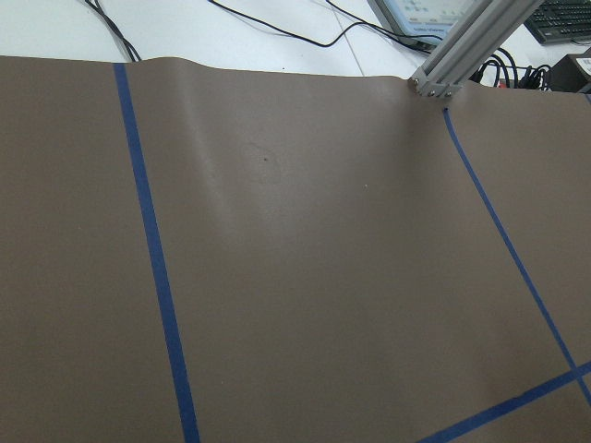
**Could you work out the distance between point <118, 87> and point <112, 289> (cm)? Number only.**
19.5

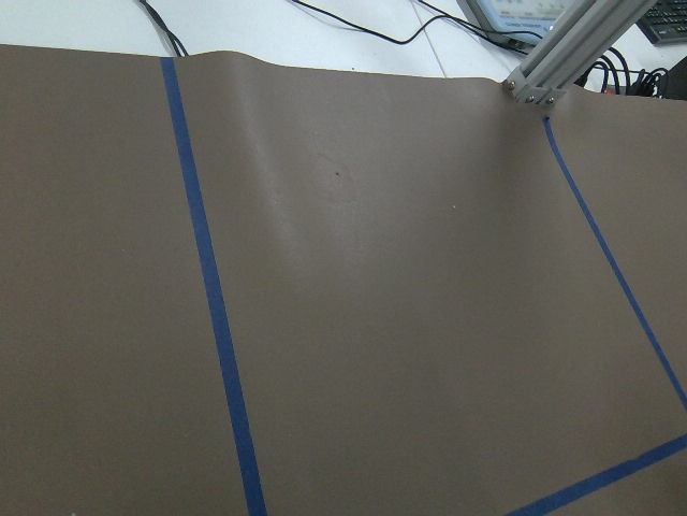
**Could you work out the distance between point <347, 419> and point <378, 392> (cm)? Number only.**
3.1

